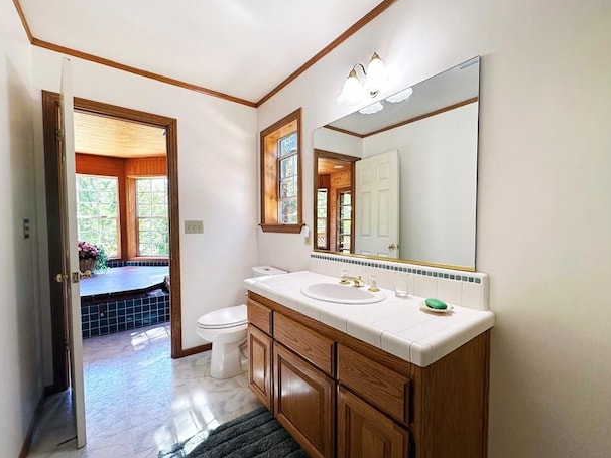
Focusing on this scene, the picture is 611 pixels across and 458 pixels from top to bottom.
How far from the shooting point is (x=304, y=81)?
211 centimetres

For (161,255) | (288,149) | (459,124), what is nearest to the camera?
(459,124)

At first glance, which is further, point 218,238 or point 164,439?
point 218,238

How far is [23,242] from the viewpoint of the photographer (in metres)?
1.49

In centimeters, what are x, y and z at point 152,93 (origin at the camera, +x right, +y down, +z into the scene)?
(-126, -112, 219)

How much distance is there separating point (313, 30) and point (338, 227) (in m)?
1.28

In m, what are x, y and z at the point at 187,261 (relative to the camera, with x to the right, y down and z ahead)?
(-1.06, 0.29, 2.35)

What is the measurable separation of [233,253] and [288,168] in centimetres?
99

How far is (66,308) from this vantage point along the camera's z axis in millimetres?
1774

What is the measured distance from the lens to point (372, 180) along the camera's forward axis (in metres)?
1.67

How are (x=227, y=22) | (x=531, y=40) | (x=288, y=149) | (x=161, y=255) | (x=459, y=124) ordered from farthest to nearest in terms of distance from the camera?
(x=161, y=255)
(x=288, y=149)
(x=227, y=22)
(x=459, y=124)
(x=531, y=40)

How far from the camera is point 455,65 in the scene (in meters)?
1.22

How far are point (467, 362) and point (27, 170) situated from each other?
2.58 m

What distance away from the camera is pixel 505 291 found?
1091mm

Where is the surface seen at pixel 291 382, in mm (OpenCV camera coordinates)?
(-71, 777, 1332)

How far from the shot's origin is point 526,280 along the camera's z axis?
1.04m

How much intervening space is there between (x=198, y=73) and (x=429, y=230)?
7.01 feet

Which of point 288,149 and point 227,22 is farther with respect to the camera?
point 288,149

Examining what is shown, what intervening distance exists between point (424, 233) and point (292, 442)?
1327mm

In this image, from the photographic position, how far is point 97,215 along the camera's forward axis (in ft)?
15.0

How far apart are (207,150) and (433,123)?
189cm

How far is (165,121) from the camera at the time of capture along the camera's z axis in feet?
7.33

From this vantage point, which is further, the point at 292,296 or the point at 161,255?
the point at 161,255
